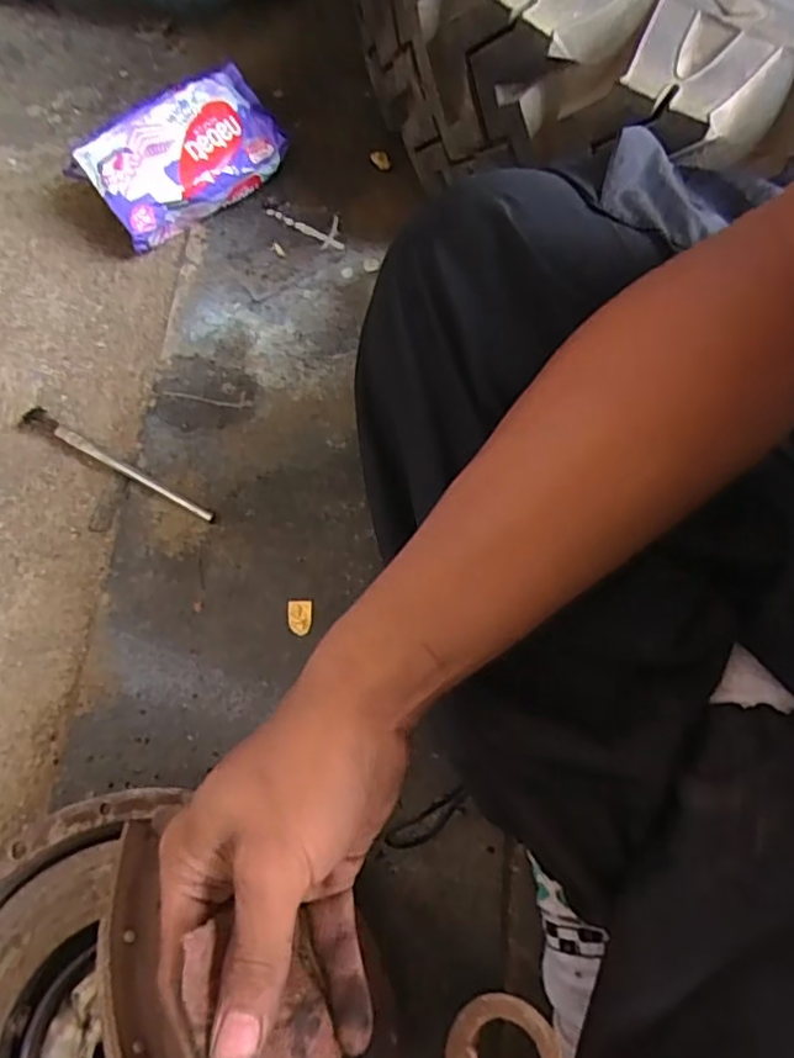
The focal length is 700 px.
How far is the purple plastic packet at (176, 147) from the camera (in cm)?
56.6
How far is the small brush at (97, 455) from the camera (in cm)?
52.1
